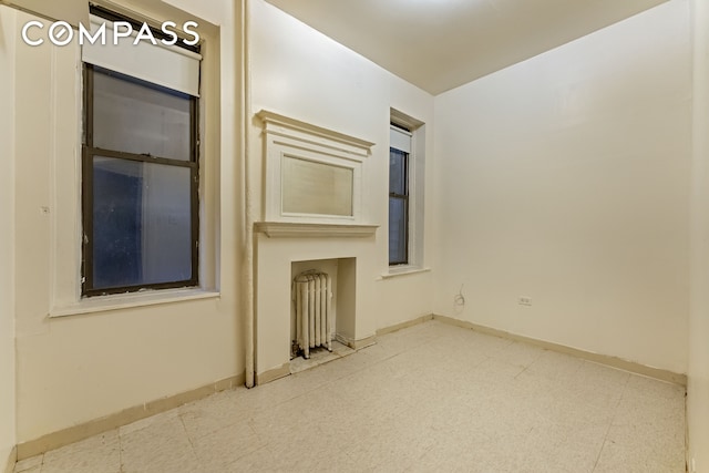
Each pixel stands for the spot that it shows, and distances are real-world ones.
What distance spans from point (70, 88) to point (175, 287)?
1.42m

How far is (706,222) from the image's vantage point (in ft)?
3.95

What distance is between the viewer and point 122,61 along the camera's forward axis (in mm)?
1936

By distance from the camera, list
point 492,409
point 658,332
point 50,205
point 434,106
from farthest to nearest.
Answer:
point 434,106 → point 658,332 → point 492,409 → point 50,205

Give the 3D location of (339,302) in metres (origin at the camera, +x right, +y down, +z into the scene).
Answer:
(-0.17, 0.74, 3.19)

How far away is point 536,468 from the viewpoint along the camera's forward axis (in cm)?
150

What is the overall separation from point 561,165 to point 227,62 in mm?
3271

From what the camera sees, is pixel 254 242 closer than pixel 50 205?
No

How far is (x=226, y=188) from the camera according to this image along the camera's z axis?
2221 millimetres

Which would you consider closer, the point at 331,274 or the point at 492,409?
the point at 492,409

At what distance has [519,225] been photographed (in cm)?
326

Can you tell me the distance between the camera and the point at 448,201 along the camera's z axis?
3896 millimetres

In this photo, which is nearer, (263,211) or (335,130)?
(263,211)

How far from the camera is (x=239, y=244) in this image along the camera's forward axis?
2295 mm

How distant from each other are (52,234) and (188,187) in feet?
2.77

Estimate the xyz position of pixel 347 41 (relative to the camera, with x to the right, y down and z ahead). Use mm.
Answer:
(-73, -1978, 2900)

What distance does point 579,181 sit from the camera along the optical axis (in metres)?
2.85

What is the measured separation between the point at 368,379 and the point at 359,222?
153 cm

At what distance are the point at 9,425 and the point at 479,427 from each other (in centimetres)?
257

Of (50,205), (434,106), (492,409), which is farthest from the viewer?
(434,106)

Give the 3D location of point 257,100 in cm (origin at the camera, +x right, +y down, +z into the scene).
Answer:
(-79, -112, 234)

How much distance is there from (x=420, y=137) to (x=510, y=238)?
1.80 metres

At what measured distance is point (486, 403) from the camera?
2064mm
